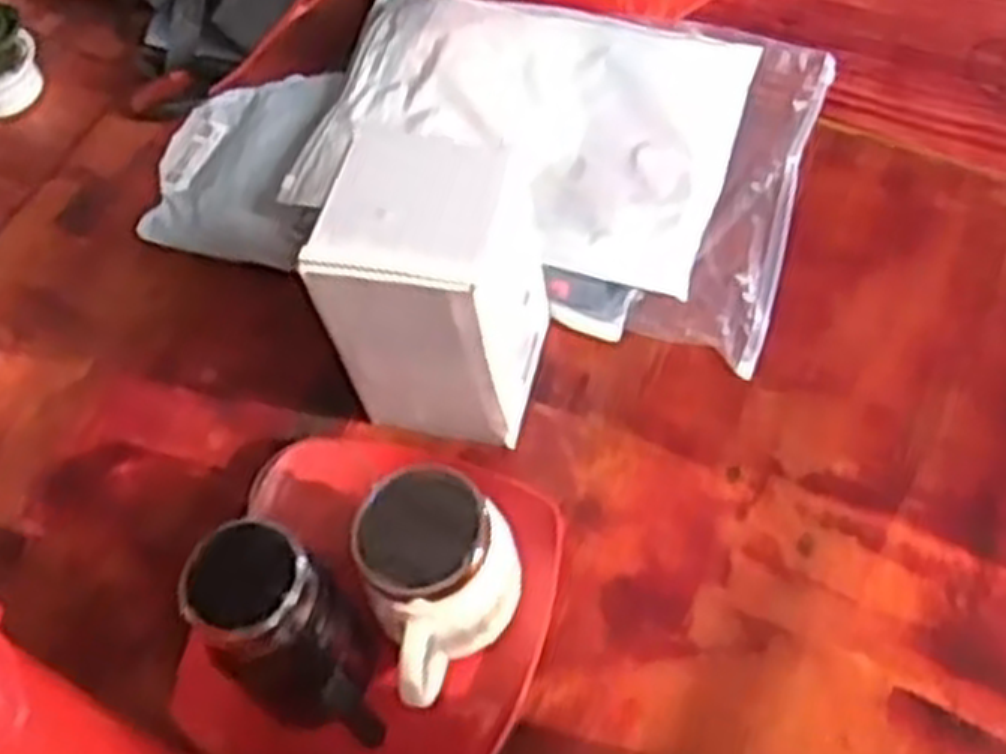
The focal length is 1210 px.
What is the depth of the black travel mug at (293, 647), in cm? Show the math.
Edge pixels: (219, 526), (371, 748)
Actual size ≈ 14.8 cm
Size in pixels = √((371 - 219)² + (748 - 526)²) = 269 px
Depth = focal length · actual size / size in pixels = 1210 · 14.8 / 269 = 66.6 cm
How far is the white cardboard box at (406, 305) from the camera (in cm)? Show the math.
Edge pixels: (422, 133), (422, 435)
Actual size ≈ 19.3 cm
Size in pixels = 435 - 133 = 302 px
Depth = focal length · actual size / size in pixels = 1210 · 19.3 / 302 = 77.3 cm
